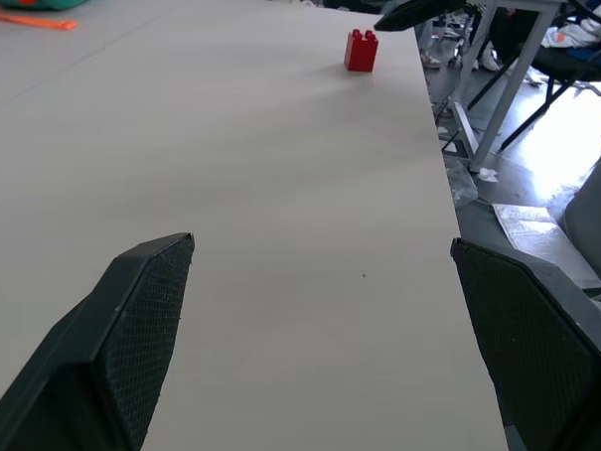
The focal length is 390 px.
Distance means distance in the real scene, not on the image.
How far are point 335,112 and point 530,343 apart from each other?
326 millimetres

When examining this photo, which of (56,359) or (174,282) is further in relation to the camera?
(174,282)

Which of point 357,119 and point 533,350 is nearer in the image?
point 533,350

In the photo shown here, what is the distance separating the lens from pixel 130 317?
0.065m

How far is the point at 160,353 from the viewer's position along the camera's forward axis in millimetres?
77

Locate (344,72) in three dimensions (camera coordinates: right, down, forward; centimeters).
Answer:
(5.0, -17.7, 45.1)

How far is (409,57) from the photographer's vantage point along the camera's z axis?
0.496 m

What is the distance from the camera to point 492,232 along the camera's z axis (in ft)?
4.107

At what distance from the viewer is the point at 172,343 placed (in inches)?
3.39

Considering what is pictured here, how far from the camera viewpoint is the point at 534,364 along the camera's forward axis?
0.222ft

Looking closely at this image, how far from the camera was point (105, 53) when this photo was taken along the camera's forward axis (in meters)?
0.442

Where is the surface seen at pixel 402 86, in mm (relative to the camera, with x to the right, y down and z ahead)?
(111, -151, 426)

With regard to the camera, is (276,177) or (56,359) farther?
(276,177)

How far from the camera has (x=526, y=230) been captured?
4.135 feet

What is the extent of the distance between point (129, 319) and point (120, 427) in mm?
18

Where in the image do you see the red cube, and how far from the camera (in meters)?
(361, 50), 0.442 meters

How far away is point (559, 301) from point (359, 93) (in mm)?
373

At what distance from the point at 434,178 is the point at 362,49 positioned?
0.222m
